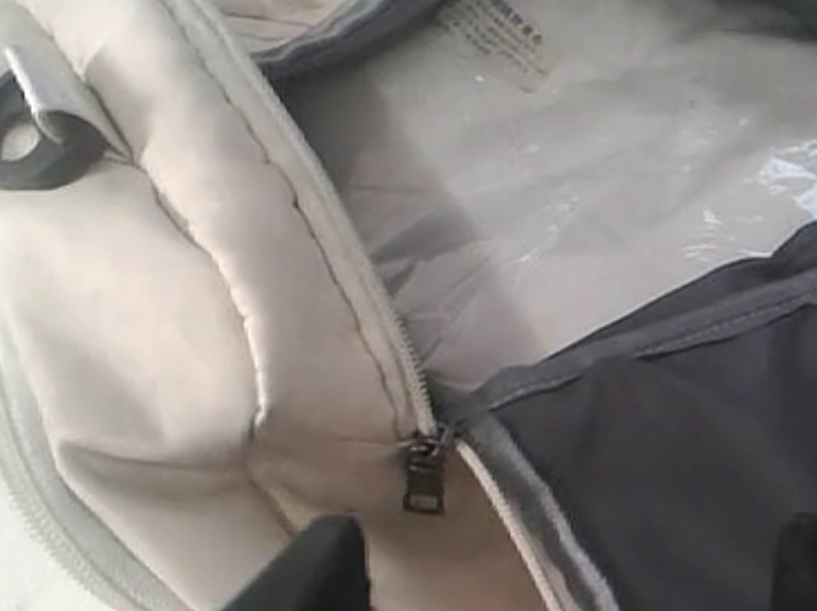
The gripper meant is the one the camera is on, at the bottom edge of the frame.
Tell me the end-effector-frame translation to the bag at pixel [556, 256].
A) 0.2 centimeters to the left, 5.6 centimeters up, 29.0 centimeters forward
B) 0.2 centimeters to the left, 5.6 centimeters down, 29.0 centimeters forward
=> B
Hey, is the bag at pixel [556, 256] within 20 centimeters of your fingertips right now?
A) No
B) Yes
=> A
